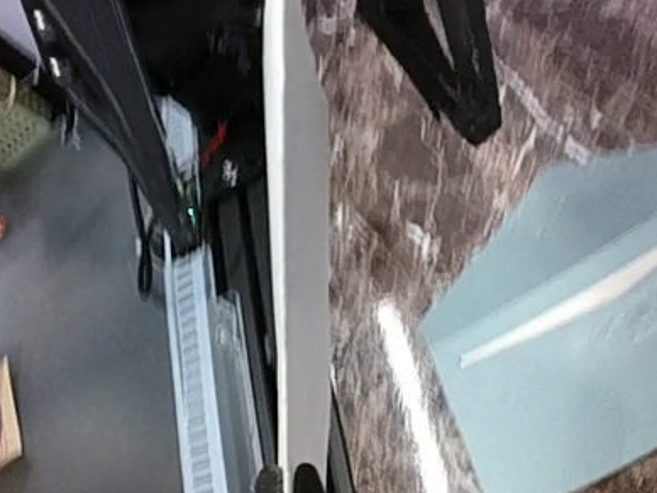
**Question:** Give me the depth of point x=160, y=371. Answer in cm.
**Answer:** 43.2

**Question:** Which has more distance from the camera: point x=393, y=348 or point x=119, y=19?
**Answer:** point x=393, y=348

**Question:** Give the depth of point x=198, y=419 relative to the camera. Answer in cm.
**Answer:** 39.3

